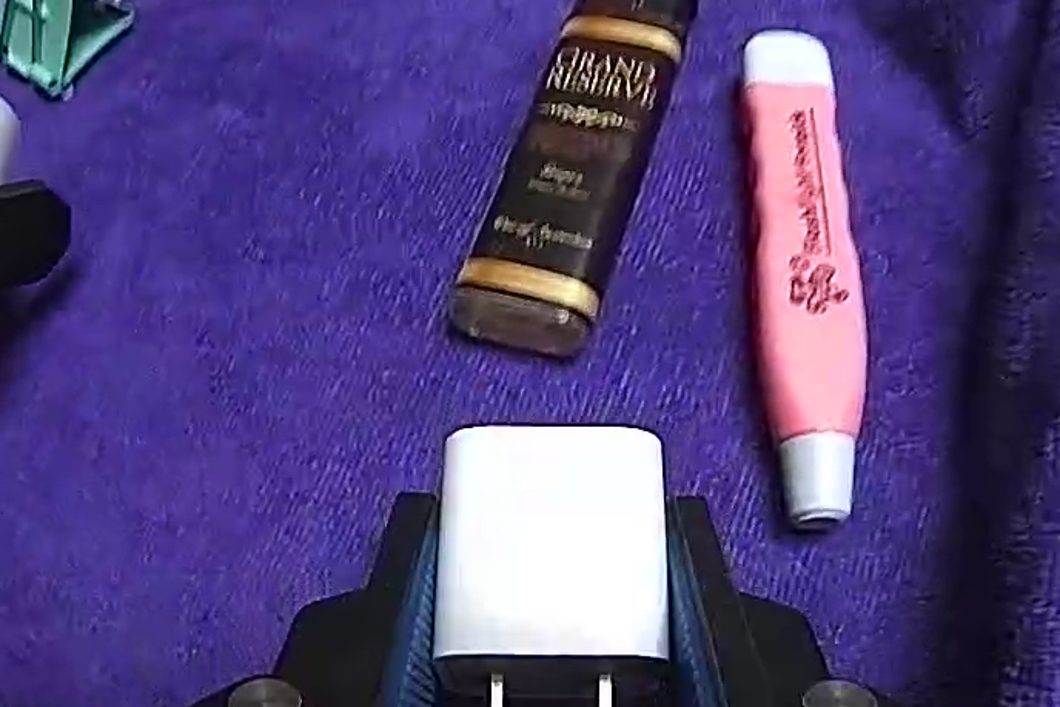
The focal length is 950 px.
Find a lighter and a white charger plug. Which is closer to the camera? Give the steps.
Lighter: at (576, 159), depth ≈ 15.7 cm
White charger plug: at (553, 567), depth ≈ 10.2 cm
Comparison: 10.2 < 15.7
Closer to the camera: white charger plug
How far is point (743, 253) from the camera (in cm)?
15.5
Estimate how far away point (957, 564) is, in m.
0.116
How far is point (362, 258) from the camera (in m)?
0.163
